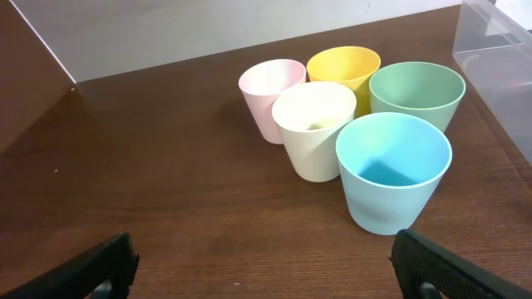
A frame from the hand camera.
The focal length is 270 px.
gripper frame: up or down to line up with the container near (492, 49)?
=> up
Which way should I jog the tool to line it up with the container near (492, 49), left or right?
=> right
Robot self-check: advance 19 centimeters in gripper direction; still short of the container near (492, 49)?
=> yes
